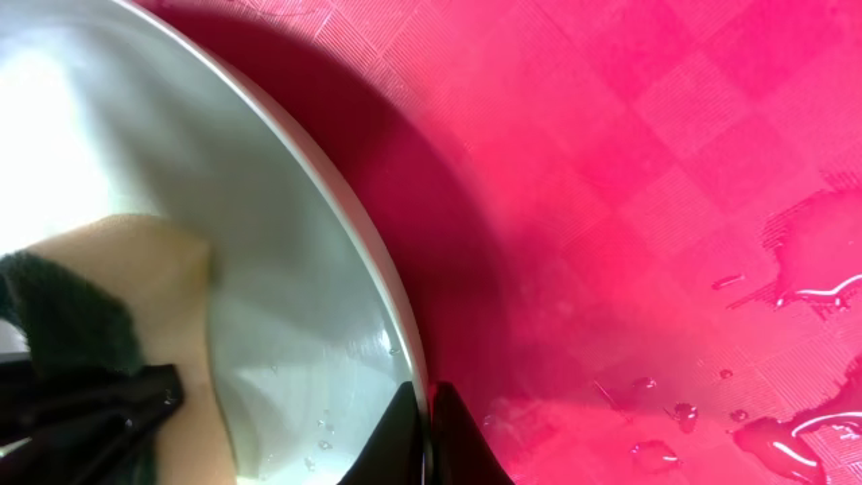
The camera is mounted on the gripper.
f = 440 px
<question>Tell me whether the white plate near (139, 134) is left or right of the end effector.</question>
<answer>left</answer>
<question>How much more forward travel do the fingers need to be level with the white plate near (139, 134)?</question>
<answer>0.038 m</answer>
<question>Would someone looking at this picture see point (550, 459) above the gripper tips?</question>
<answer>no</answer>
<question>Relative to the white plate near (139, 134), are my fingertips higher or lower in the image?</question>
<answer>lower</answer>
